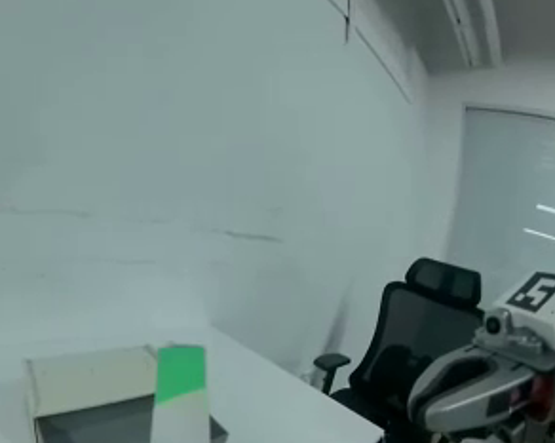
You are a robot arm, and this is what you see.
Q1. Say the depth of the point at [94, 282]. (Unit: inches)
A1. 21.5 inches

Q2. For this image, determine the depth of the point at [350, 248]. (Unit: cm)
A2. 145.7 centimetres

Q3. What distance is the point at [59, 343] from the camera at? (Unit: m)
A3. 0.464 metres

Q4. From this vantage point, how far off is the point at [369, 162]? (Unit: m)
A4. 1.507 metres

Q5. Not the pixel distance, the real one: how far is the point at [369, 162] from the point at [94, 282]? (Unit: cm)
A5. 135.0 centimetres

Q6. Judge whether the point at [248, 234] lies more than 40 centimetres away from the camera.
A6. yes

